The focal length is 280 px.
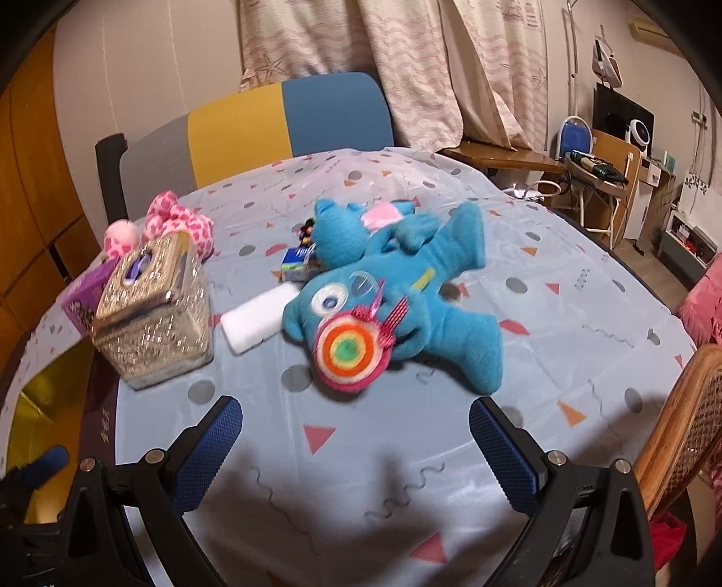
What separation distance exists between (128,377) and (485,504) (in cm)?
34.9

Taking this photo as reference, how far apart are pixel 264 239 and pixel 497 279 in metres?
0.376

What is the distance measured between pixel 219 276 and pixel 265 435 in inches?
10.70

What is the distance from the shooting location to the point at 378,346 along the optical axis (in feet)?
0.647

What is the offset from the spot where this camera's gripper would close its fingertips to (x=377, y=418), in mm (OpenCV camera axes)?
(17, 45, 79)

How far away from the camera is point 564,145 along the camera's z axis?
109.6 cm

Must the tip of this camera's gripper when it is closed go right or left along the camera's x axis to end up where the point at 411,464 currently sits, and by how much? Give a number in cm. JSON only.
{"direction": "right", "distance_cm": 4.0}

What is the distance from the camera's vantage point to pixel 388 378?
237 millimetres

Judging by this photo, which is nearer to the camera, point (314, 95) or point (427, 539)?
point (427, 539)

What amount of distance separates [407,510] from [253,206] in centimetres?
64.3

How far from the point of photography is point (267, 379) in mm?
248

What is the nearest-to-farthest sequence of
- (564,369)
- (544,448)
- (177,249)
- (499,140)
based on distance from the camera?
(544,448) < (564,369) < (177,249) < (499,140)

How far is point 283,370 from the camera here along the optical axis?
0.254 m

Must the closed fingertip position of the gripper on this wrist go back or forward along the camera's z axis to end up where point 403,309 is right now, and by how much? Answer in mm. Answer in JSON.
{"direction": "forward", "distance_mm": 69}

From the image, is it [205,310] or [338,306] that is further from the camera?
[205,310]

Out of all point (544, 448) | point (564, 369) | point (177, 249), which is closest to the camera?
point (544, 448)

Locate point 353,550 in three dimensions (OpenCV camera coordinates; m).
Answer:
(-0.001, 0.153, 0.132)

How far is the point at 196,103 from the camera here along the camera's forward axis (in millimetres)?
800

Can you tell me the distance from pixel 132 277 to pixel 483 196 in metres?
0.678

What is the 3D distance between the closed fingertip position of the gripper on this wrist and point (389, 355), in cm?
7.2

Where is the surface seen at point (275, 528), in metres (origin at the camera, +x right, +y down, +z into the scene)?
(-0.056, 0.148, 0.145)

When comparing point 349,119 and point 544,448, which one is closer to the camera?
point 544,448

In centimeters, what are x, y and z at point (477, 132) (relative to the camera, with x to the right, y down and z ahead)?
(52.1, -77.7, 90.9)

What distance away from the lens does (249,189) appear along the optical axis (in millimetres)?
667

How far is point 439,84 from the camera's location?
786 millimetres

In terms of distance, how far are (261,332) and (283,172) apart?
2.033 feet

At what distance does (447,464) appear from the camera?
6.72 inches
